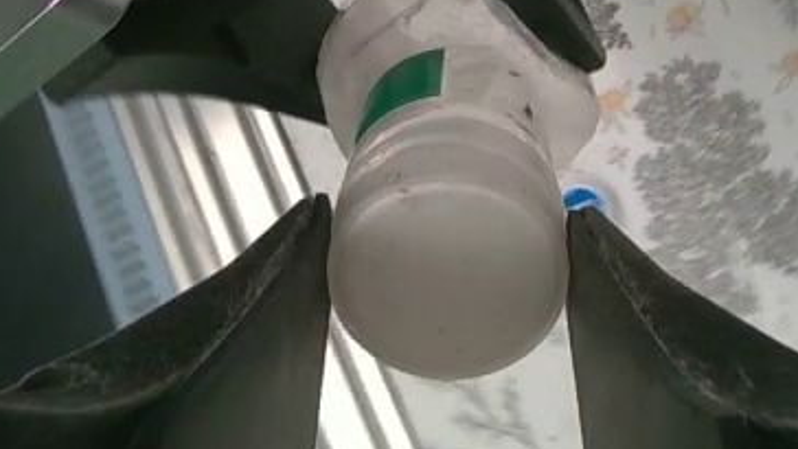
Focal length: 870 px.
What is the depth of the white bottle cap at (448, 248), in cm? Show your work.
True size ≈ 4.5 cm
Opposite edges: (448, 112), (448, 377)
Size in pixels = 377 - 112 = 265 px
Depth = focal length × true size / size in pixels = 870 × 4.5 / 265 = 14.8 cm
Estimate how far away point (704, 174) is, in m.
0.429
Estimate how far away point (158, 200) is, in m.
0.494
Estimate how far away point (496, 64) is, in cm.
18.4
